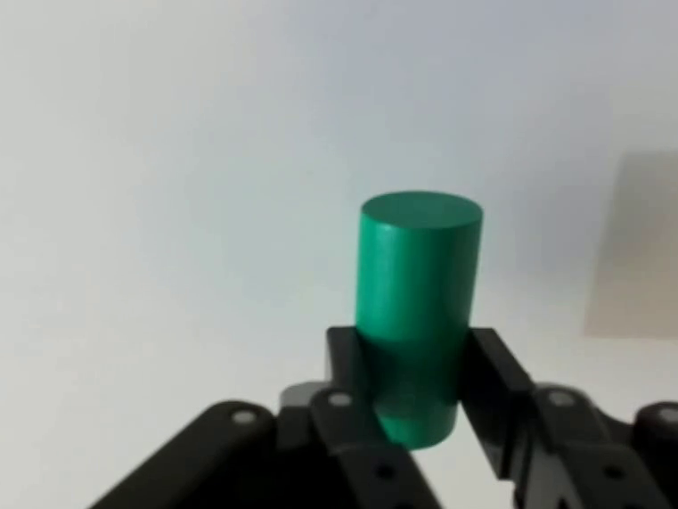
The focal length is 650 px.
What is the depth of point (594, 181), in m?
0.191
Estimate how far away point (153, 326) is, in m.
0.230
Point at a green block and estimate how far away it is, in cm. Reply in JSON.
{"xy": [421, 227], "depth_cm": 14.1}
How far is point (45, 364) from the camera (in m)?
0.244
